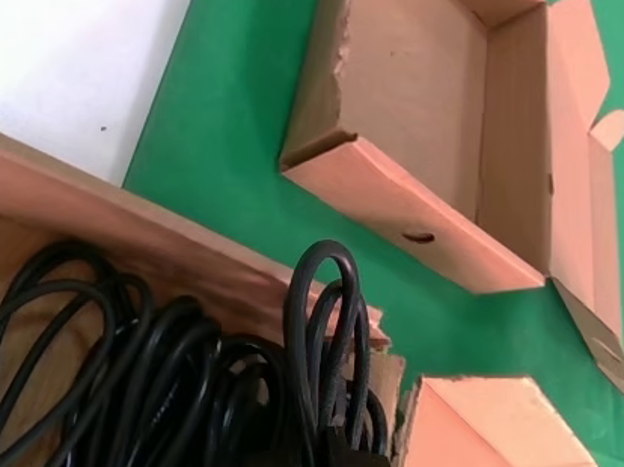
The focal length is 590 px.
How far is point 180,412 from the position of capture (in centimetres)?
21.2

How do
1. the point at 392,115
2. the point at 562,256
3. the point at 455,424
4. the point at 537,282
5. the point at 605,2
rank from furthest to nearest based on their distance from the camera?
the point at 605,2 > the point at 562,256 > the point at 392,115 > the point at 537,282 > the point at 455,424

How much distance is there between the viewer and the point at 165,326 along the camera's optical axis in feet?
0.704

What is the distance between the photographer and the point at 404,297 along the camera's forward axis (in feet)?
1.160

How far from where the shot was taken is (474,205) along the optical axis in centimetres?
42.2

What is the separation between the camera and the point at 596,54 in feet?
1.777

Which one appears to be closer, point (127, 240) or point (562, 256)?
point (127, 240)

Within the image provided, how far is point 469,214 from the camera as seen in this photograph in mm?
415

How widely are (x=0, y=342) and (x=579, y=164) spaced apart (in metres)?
0.511

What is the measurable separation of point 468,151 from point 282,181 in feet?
0.596

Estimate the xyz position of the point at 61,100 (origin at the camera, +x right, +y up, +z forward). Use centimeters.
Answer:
(-10.7, 5.7, 24.9)

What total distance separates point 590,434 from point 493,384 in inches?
8.46

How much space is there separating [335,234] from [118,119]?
0.129 metres

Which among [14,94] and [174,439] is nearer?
[174,439]

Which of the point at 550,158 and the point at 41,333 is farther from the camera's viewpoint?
the point at 550,158

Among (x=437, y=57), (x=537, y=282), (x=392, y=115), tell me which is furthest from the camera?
(x=437, y=57)

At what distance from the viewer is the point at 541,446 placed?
339 millimetres

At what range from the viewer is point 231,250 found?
217mm

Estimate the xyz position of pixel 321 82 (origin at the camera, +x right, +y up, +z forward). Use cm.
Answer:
(0.5, 7.5, 29.4)

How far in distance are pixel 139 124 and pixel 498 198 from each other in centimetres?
25.3

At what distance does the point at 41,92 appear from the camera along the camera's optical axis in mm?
244

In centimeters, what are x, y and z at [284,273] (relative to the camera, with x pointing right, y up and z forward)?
(-1.1, -1.6, 23.0)

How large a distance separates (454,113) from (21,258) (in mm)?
320
